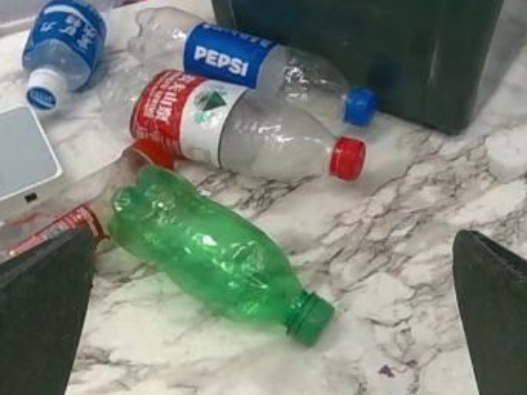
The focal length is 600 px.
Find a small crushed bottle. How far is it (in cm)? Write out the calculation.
Pixel: (214, 122)
Opposite edges: (224, 167), (245, 88)
Apparent span = √((245 - 224)² + (167 - 88)²) = 82 px
Real span ≈ 6.4 cm
Depth = focal length × real span / apparent span = 600 × 6.4 / 82 = 46.8 cm
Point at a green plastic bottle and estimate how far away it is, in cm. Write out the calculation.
Pixel: (208, 248)
Opposite edges: (118, 191), (324, 328)
Apparent span = √((324 - 118)² + (328 - 191)²) = 247 px
Real span ≈ 15.9 cm
Depth = focal length × real span / apparent span = 600 × 15.9 / 247 = 38.6 cm
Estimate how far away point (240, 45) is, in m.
0.513
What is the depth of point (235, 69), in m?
0.508
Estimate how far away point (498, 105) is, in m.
0.542
